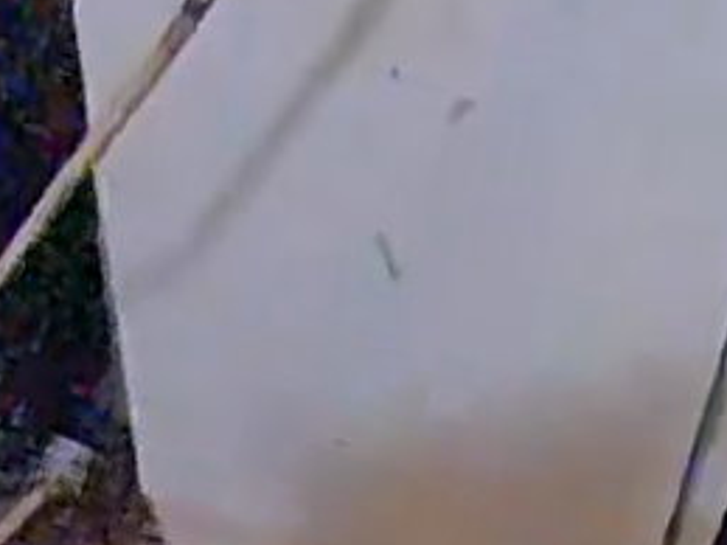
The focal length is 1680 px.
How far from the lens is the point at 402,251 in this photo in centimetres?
93.4

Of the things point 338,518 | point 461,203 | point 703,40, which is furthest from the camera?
point 338,518

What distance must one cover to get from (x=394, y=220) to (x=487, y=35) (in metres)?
0.144

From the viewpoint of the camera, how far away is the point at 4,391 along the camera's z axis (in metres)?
1.248

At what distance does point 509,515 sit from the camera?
1104mm

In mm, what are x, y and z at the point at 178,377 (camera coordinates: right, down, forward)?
(-111, 63, 1038)

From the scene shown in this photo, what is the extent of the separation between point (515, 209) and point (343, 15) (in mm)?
154

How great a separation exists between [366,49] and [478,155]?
8.9 cm

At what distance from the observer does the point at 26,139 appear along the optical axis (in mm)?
1024

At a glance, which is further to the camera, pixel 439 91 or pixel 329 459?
pixel 329 459

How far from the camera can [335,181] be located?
0.904m

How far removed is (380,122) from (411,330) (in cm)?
15.7

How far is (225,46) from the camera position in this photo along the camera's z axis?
841mm

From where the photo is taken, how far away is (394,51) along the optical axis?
0.829 m

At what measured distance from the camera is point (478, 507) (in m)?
1.100

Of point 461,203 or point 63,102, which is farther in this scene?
point 63,102

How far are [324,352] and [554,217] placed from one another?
18.1 centimetres

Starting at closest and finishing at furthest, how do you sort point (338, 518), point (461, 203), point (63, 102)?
point (461, 203)
point (63, 102)
point (338, 518)

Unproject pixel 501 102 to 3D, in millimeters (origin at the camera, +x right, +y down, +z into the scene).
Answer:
(69, -85, 840)

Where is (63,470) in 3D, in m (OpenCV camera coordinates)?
(-0.217, 0.144, 1.259)

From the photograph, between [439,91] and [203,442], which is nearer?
[439,91]

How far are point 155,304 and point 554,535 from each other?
1.031 feet

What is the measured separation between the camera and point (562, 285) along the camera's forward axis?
935mm
